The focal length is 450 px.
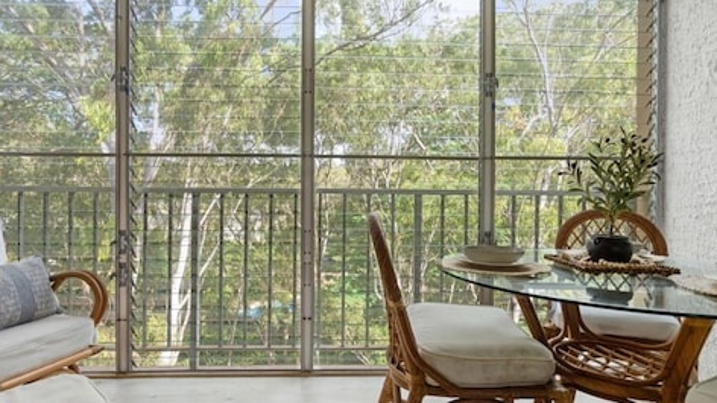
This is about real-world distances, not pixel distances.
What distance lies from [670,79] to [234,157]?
8.25 feet

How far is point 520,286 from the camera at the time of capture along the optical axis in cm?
140

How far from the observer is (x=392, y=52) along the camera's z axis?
8.25ft

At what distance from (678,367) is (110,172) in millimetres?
2656

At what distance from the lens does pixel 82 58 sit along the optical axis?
241cm

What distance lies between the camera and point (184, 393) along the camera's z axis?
7.40 ft

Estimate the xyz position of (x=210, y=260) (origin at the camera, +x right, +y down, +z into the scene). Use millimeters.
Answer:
(-891, 354, 2678)

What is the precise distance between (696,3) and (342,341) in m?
2.72

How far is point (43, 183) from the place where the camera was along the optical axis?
8.02 ft

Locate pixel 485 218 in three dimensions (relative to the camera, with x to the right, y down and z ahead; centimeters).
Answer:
(72, 9, 258)

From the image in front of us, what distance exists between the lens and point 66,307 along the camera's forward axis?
8.35 ft

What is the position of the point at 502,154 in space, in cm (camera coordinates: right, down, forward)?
(83, -28, 261)

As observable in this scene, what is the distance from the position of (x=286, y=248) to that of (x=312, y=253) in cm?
20

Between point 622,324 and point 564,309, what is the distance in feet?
0.73

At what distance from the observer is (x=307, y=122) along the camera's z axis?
2.47 metres

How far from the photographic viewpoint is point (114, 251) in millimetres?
2428

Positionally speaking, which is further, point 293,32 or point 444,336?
point 293,32

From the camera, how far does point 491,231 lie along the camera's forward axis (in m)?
2.58

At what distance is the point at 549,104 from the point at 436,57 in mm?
709

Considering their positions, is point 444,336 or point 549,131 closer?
point 444,336

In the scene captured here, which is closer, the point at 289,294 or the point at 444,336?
the point at 444,336
